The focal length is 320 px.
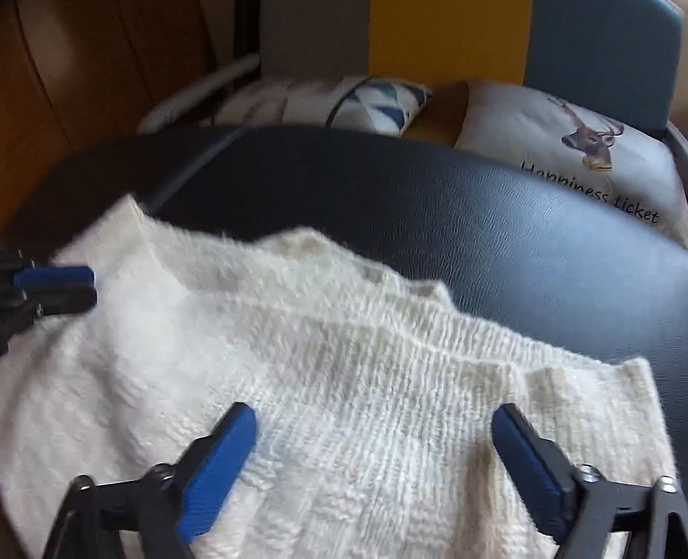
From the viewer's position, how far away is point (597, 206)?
237 millimetres

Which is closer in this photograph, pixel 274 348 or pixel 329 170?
pixel 274 348

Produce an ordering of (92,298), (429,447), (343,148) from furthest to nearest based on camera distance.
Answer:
(343,148) → (92,298) → (429,447)

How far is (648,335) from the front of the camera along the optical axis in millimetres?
152

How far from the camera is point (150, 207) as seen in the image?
0.999ft

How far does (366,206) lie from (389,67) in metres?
0.658

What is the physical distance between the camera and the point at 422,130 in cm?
65.2

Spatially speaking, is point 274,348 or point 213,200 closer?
point 274,348

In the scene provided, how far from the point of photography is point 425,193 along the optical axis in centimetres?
25.6

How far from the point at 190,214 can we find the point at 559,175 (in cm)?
54.4

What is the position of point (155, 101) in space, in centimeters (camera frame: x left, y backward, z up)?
(80.0, -104.2, 76.9)

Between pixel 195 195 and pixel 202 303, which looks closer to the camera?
pixel 202 303

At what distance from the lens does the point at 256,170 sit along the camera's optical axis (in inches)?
12.16

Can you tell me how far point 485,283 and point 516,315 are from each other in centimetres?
3.0

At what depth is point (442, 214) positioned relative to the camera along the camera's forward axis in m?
0.238

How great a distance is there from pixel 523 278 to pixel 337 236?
0.134 metres

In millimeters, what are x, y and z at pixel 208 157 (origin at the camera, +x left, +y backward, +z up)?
(165, -350, 151)

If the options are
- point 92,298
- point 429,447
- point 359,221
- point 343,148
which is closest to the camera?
point 429,447

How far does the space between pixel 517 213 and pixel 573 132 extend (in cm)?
42.2

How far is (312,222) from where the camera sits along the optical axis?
0.248m

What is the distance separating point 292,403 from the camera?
12.8cm

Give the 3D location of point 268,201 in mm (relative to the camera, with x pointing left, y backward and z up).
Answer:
(66, -272, 69)

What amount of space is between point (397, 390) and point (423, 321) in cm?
3.8
